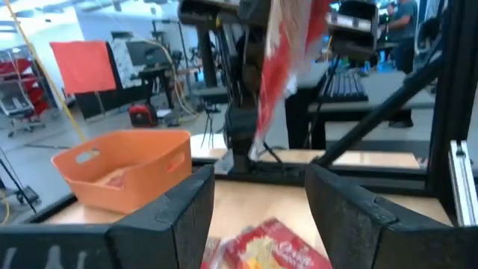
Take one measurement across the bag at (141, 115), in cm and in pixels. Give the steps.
True size ≈ 46.7 cm
Opposite edges: (130, 115), (156, 115)
Apparent size = 156 − 130 = 26 px
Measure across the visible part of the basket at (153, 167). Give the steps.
True size ≈ 26.0 cm
Opposite edges: (74, 191), (189, 143)
Apparent size = √((189 − 74)² + (191 − 143)²) = 125 px
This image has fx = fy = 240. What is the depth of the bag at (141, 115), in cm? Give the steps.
Distance from the camera = focal length × true size ÷ apparent size = 240 × 46.7 ÷ 26 = 431.1 cm
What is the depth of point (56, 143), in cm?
393.4
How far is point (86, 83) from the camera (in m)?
4.438
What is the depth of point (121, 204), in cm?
46.3
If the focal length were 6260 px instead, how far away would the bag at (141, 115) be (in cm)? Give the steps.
Distance from the camera = focal length × true size ÷ apparent size = 6260 × 46.7 ÷ 26 = 11243.9 cm
